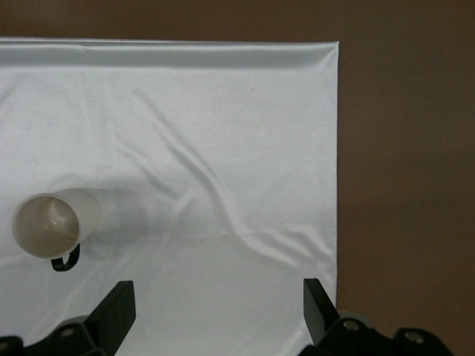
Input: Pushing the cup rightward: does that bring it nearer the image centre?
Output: yes
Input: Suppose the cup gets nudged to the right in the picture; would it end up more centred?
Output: yes
